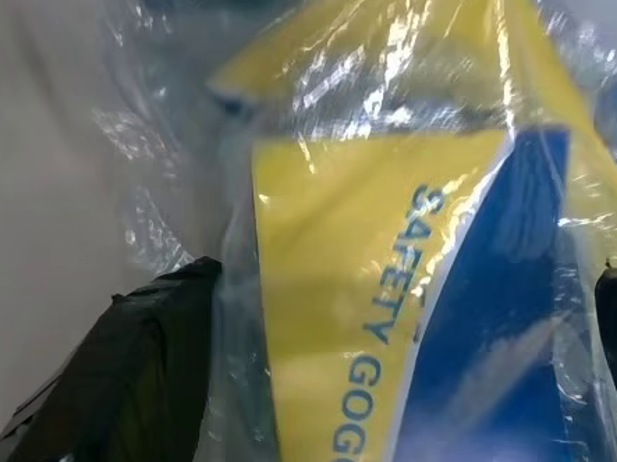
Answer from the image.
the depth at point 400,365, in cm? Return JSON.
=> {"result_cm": 9}
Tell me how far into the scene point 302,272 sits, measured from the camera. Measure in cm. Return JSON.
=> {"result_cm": 9}
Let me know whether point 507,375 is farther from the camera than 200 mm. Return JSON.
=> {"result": false}
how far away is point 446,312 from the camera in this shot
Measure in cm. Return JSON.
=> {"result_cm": 9}
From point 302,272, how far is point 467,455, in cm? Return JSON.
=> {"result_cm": 4}
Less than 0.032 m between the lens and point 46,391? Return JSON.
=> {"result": false}
